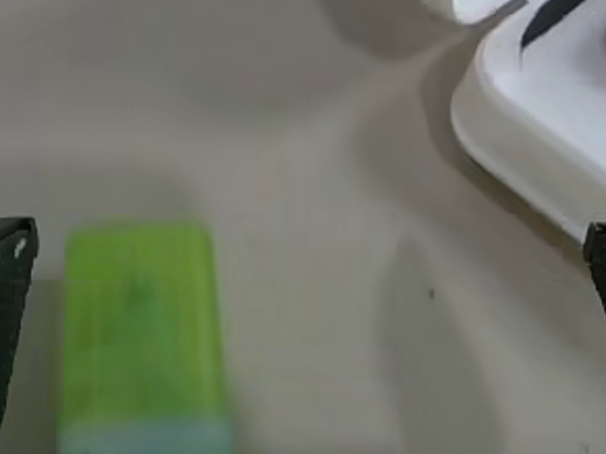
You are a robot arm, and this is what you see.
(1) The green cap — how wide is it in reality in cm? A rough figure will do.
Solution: 2
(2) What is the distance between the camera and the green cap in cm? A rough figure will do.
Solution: 12
